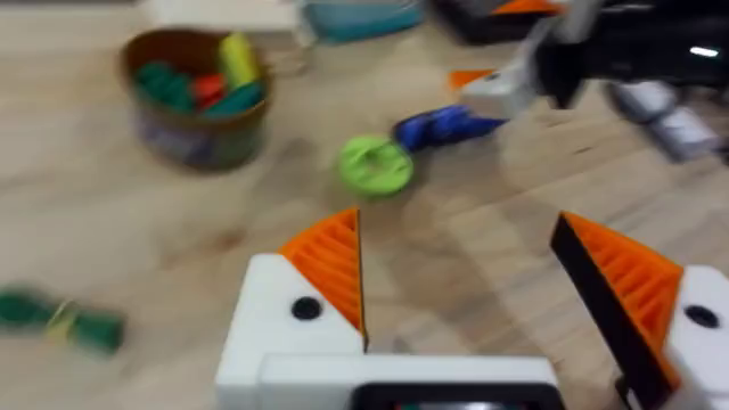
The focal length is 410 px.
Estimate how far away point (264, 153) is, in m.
0.50
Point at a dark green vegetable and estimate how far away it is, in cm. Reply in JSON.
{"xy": [57, 319], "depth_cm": 34.1}
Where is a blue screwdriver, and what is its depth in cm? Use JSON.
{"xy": [439, 126], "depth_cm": 55.6}
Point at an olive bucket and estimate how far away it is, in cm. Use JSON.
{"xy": [196, 96], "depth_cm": 42.7}
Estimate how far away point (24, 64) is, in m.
0.48
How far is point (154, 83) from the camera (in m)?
0.40
